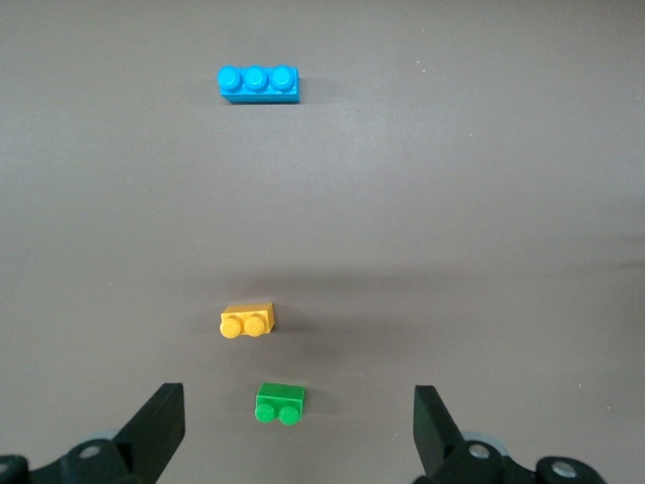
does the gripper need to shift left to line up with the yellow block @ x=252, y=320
yes
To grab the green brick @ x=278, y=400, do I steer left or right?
left
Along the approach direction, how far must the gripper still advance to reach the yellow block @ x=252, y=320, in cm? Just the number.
32.7
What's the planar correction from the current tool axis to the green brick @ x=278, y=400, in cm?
left by 5.4, then down by 17.6
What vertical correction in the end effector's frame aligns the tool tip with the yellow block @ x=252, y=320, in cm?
down by 6.0
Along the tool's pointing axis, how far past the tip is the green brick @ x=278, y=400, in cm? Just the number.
34.6
